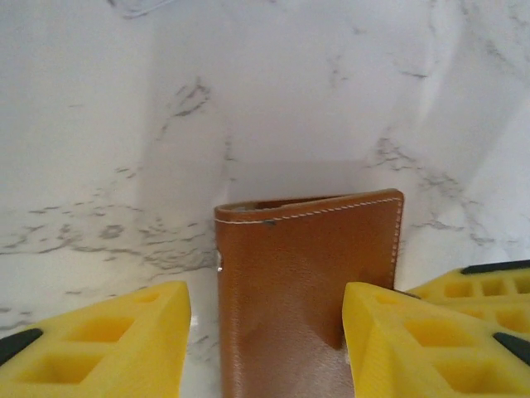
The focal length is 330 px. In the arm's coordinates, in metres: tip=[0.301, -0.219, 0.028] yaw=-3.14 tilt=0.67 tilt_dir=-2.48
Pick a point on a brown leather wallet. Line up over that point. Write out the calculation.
Brown leather wallet: at (291, 253)
Where the gripper would land: (263, 296)
Error right in the picture: about 0.009 m
Error up in the picture: about 0.012 m
Picture right, in the arm's axes = (cos(yaw), sin(yaw)) = (cos(-3.14), sin(-3.14)) = (-1.000, -0.002)
Picture up, in the arm's axes = (-sin(yaw), cos(yaw)) = (0.002, -1.000)
Move = error right * picture right + error up * picture up = 0.009 * (-1.000, -0.002) + 0.012 * (0.002, -1.000) = (-0.009, -0.012) m
New position = tip + move = (0.301, -0.219) + (-0.009, -0.012) = (0.292, -0.231) m
Length of the move = sqrt((-0.009)^2 + (-0.012)^2) = 0.015 m
Lined up already (within 0.02 m)? 0.015 < 0.02, so yes
